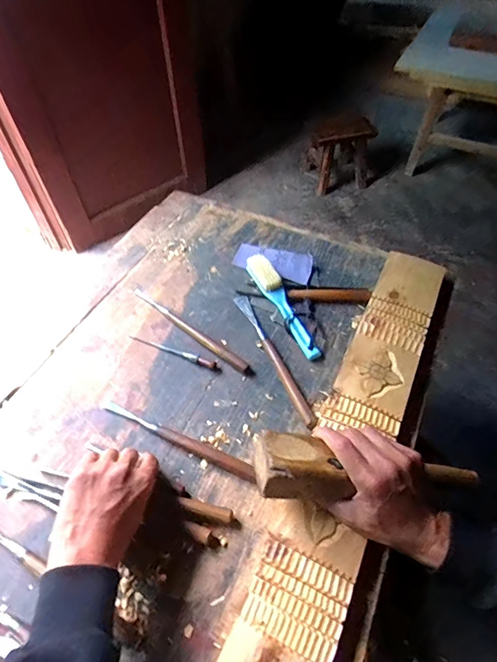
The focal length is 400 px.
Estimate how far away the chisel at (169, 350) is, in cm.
62.3
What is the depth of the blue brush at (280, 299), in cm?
66.4
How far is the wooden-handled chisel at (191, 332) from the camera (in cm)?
65.0
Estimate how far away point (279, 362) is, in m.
0.610
